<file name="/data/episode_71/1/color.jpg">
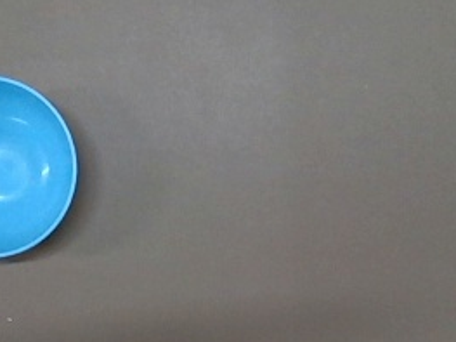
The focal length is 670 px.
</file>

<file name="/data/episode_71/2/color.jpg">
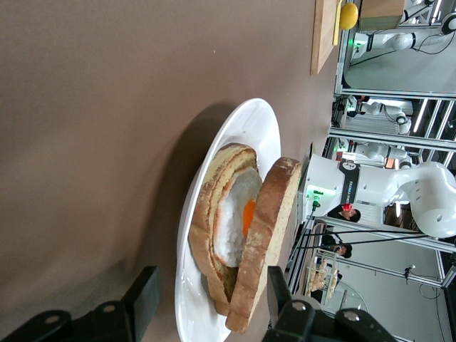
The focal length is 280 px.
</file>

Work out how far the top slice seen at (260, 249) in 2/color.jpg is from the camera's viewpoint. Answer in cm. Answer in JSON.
{"result_cm": 20.7}
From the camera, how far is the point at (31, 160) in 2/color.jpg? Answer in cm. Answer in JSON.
{"result_cm": 10.4}
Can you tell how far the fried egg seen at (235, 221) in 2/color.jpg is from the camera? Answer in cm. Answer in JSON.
{"result_cm": 22.9}
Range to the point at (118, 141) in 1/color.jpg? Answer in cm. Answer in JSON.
{"result_cm": 54.8}
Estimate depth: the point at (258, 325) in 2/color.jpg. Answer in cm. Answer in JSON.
{"result_cm": 56.3}
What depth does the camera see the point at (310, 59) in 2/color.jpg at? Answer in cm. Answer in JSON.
{"result_cm": 61.0}
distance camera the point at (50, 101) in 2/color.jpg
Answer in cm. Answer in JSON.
{"result_cm": 10.7}
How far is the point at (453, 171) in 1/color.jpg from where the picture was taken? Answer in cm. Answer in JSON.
{"result_cm": 57.0}
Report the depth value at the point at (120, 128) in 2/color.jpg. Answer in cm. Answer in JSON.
{"result_cm": 14.1}
